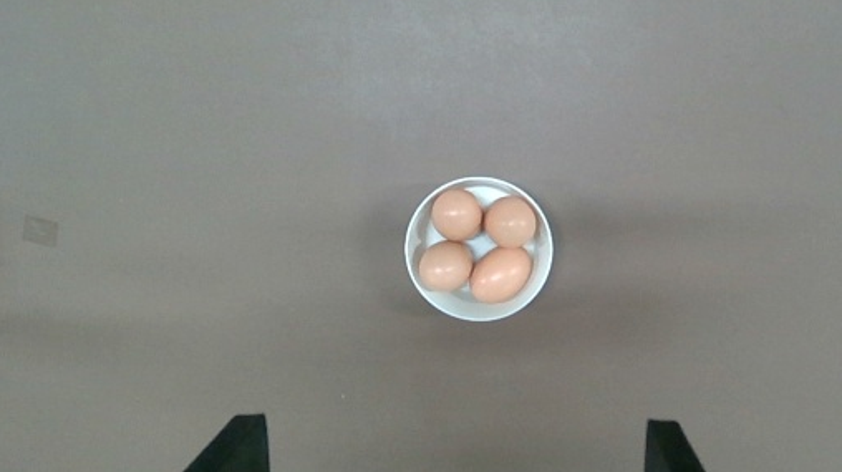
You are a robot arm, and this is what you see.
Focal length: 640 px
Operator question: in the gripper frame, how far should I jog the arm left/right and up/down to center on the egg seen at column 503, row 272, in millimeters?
13 millimeters to the right / 40 millimeters down
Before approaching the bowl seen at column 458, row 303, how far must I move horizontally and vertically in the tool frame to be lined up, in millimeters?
24 millimeters to the left / 68 millimeters down
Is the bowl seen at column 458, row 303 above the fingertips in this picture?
Yes
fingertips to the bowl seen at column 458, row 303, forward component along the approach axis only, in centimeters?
Approximately 36.0 centimeters
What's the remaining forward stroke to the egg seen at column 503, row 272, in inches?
Approximately 13.8 inches
